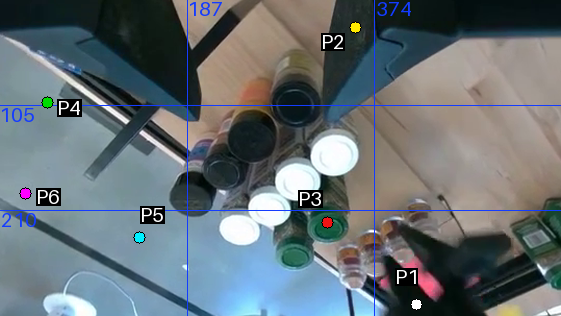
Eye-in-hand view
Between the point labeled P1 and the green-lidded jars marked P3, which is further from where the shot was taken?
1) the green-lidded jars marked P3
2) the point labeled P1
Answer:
1
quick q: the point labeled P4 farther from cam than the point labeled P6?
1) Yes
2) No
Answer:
2
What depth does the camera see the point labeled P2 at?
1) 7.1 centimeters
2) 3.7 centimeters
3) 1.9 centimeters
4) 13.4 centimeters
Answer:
1
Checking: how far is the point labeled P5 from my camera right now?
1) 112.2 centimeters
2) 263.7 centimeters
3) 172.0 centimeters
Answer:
3
